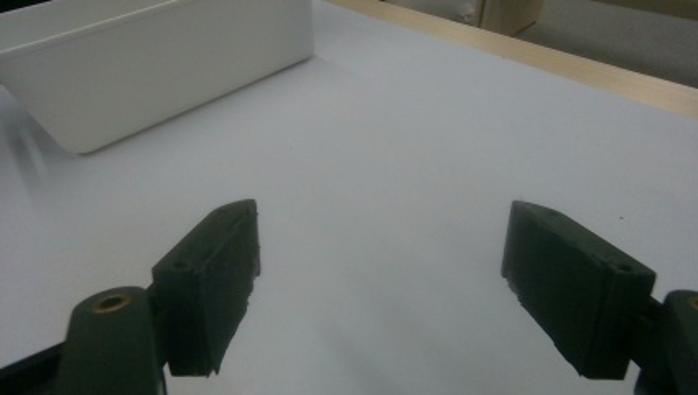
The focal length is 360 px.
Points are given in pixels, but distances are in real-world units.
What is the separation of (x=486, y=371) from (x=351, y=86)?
0.906 ft

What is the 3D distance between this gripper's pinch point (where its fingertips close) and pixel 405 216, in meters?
0.13

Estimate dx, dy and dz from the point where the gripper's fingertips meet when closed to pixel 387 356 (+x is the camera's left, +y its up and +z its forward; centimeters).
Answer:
(-1.1, -7.2, 6.3)

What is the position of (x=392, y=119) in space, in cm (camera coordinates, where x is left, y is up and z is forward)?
(-3.9, 6.8, 31.3)

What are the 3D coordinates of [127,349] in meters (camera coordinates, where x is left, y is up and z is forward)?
(0.032, -0.022, 0.052)

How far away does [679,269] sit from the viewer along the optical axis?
19.4 centimetres

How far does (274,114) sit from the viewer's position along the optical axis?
0.33 metres

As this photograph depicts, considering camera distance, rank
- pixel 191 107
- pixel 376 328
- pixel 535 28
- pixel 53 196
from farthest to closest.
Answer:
pixel 535 28, pixel 191 107, pixel 53 196, pixel 376 328

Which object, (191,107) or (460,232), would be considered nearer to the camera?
(460,232)

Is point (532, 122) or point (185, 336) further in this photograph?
point (532, 122)

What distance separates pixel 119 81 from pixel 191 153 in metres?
0.08

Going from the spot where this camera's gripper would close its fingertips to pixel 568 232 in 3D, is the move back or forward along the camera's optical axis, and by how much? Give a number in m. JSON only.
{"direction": "back", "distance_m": 0.035}

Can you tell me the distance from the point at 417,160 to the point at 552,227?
19.8 cm

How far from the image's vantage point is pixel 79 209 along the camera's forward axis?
0.863 ft

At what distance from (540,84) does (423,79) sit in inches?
4.26

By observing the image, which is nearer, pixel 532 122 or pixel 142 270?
pixel 142 270

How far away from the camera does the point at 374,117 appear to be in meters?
0.32

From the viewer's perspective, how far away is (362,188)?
0.845 feet

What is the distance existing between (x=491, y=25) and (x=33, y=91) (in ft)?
6.31

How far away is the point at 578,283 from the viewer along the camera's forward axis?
0.234ft

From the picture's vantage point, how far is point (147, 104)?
0.31 metres

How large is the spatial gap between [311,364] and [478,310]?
90 millimetres

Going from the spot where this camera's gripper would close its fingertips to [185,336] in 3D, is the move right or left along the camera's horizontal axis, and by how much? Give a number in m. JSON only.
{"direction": "left", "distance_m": 0.039}

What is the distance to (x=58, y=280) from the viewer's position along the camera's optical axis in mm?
221

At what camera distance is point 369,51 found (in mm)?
405

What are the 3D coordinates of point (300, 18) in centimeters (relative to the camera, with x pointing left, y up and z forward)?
(4.8, 18.1, 36.2)

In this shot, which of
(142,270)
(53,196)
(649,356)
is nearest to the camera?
(649,356)
